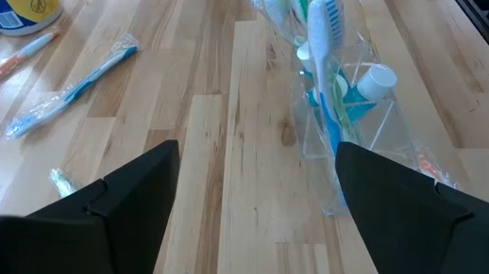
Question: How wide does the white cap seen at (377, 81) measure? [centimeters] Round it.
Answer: 3 centimeters

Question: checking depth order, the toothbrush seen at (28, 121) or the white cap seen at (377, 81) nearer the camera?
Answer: the white cap

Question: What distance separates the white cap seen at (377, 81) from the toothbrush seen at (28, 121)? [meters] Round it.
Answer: 0.37 meters

